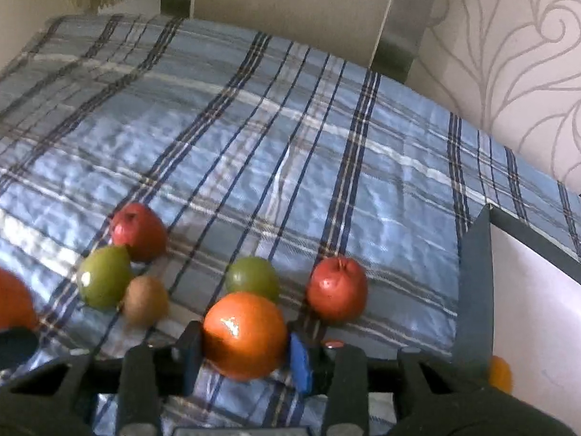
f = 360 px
I'd like to know the width of the red apple. Roughly 31 mm
Can you tell how far the kiwi is from the camera? Roughly 158 mm
Say how far the green fruit at (252, 278) is from the kiwi at (145, 301). Roughly 52 mm
